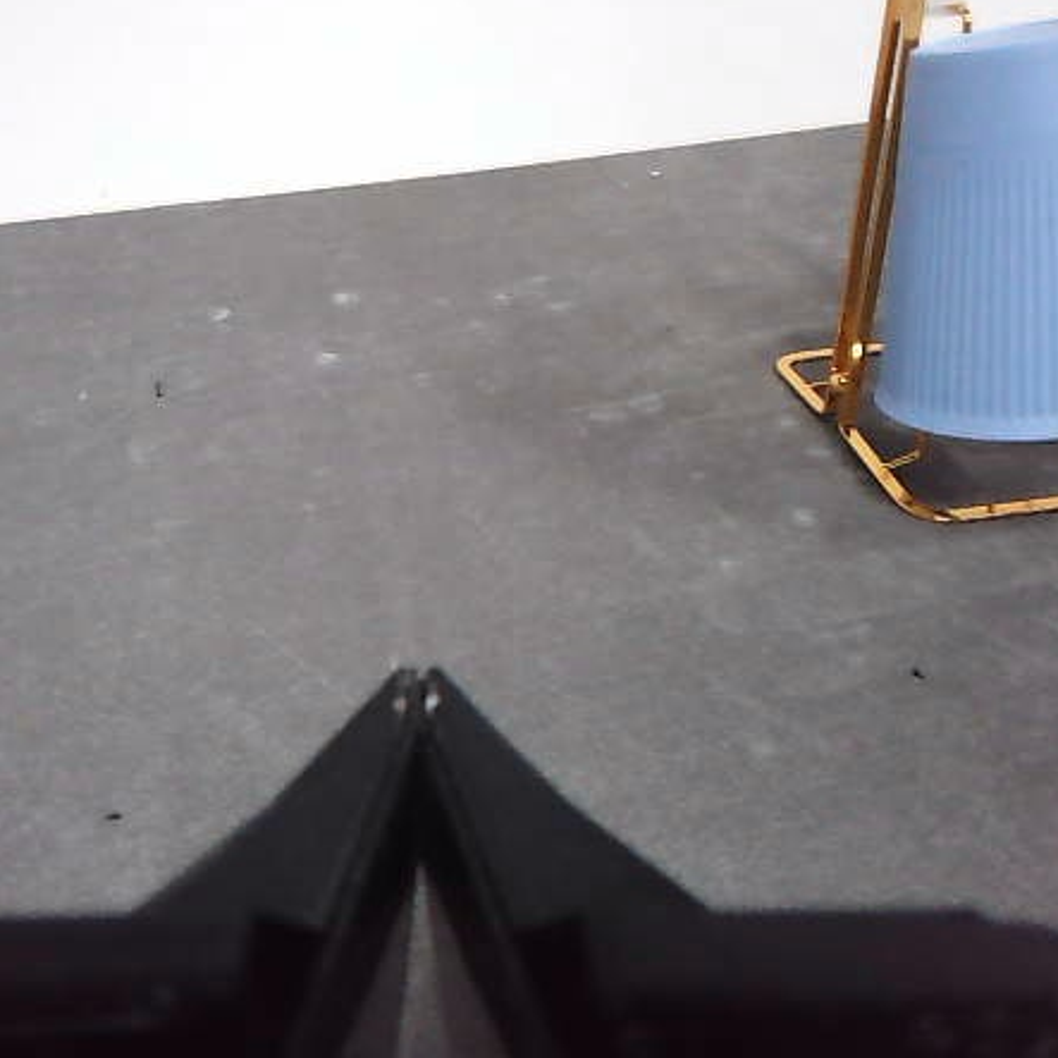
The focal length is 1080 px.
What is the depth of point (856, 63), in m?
0.746
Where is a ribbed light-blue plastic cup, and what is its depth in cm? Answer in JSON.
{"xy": [1023, 283], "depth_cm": 30.3}
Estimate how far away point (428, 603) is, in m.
0.341
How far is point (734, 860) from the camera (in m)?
0.254
